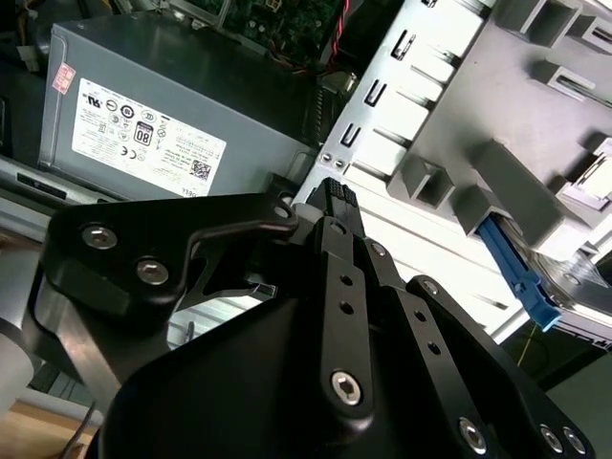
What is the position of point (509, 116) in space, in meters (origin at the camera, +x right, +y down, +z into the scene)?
(0.183, -0.100, 0.336)

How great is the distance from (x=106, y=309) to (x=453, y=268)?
42.4cm

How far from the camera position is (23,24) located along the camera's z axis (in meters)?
0.30

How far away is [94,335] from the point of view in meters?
0.07

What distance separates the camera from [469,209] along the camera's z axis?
36.8cm

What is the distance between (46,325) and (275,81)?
22.9 centimetres

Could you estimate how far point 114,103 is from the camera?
19.3 cm

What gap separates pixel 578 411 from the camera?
1669 mm

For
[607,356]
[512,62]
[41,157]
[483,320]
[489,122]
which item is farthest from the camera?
[607,356]

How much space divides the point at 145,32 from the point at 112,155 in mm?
78

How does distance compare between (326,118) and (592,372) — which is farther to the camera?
(592,372)

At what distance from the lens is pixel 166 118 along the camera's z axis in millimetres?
195

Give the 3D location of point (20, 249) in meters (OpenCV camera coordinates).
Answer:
(-0.334, 0.025, 0.440)

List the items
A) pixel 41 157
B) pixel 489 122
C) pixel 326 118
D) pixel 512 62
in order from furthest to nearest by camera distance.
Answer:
pixel 489 122 → pixel 512 62 → pixel 326 118 → pixel 41 157

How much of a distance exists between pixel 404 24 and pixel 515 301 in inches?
16.27

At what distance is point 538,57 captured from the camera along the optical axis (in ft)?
1.01

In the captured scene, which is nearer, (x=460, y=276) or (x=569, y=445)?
(x=569, y=445)

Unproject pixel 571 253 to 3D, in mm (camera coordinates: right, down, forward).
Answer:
(173, 17, 244)

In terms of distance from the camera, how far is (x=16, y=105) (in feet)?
0.90

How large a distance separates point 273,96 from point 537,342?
1.86 m

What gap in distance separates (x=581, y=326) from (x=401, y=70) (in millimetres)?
230

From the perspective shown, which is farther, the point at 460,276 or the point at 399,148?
the point at 460,276

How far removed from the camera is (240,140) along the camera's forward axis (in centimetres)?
20.0
